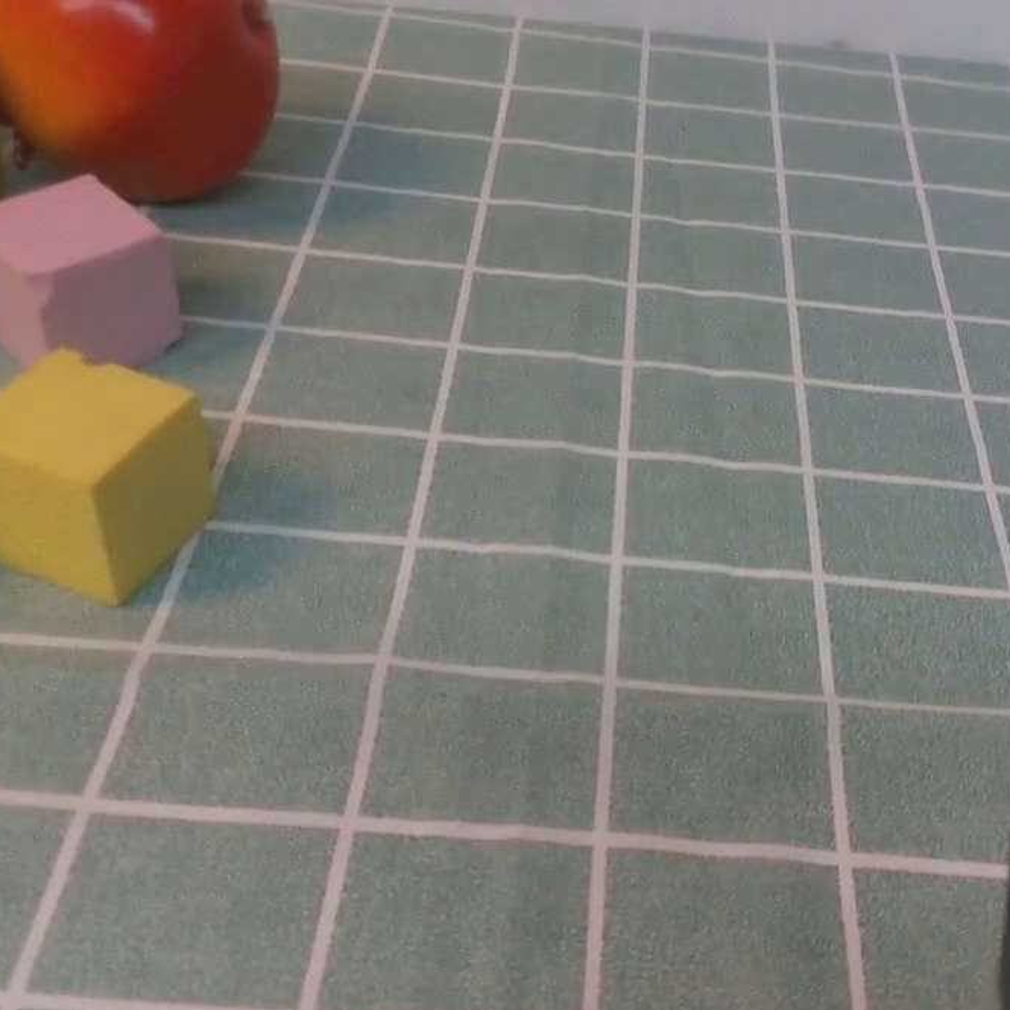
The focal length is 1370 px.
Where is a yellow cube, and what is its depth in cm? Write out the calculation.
Location: (84, 445)
Edges: (44, 577), (121, 368)
Size in the image = √((121 − 44)² + (577 − 368)²) = 223 px
Real size ≈ 4.8 cm
Distance = focal length × real size ÷ size in the image = 1370 × 4.8 ÷ 223 = 29.5 cm
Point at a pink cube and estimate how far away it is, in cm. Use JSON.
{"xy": [64, 245], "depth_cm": 33.2}
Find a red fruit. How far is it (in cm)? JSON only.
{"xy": [131, 78], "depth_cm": 36.6}
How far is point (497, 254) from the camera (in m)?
0.41
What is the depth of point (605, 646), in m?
0.30
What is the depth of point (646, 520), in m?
0.33
